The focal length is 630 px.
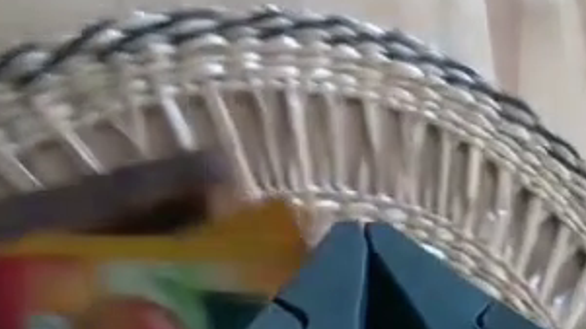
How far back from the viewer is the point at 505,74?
264 millimetres

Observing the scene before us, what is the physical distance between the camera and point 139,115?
19.5 cm

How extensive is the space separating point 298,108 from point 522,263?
0.10 metres

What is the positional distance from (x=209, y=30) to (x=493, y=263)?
132 millimetres

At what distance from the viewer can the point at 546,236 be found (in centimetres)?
24.5

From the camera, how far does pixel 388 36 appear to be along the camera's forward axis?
0.784 ft

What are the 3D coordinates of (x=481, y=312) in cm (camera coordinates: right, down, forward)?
(2.2, 1.7, 7.2)

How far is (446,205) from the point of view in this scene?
0.23m

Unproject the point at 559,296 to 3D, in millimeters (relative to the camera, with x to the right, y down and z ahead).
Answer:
(102, 51, 240)

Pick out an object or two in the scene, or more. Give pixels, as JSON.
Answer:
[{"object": "yellow-red tea sachet", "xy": [115, 302]}]

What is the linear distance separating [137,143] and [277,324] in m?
0.13

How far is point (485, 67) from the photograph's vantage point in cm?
26.0

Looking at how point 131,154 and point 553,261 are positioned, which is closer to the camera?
point 131,154

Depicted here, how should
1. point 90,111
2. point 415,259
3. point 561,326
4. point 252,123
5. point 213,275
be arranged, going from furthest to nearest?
point 561,326
point 252,123
point 90,111
point 213,275
point 415,259

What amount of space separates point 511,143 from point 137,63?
0.15m

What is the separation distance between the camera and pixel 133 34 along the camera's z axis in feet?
0.65

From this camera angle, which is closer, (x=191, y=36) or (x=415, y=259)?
(x=415, y=259)

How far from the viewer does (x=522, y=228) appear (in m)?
0.24
